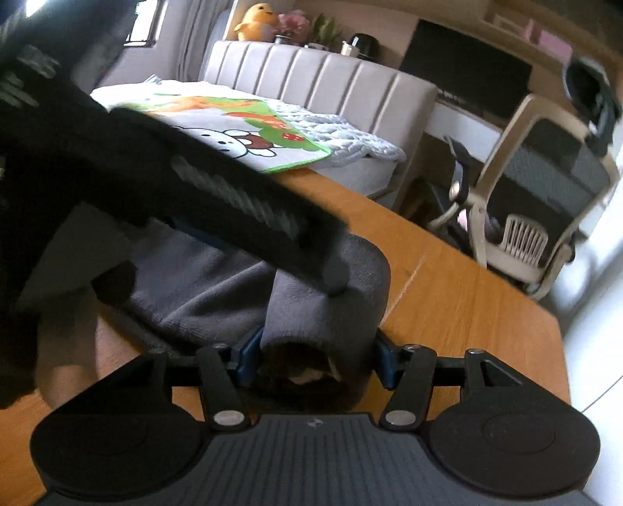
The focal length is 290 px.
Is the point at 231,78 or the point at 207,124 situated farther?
the point at 231,78

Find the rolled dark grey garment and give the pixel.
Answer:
(331, 308)

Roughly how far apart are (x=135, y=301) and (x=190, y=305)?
48 millimetres

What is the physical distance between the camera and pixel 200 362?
0.084m

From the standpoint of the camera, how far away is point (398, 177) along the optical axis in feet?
4.072

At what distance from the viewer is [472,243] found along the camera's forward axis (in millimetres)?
724

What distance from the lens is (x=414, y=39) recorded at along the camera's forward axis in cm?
121.8

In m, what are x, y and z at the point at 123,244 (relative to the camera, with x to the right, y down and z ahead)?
(-0.080, -0.009, 0.103)

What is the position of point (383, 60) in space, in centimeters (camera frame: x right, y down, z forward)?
(44.7, -131.1, 149.6)

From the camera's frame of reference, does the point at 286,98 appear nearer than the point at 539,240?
No

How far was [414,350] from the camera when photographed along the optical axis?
0.310 feet

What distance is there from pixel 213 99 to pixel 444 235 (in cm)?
96.0

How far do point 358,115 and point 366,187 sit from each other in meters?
0.477

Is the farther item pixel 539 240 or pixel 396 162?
pixel 396 162

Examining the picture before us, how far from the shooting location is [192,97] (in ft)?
2.937

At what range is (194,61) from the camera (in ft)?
6.502

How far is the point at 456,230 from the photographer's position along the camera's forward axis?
0.808m

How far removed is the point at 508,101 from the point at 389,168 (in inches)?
35.07
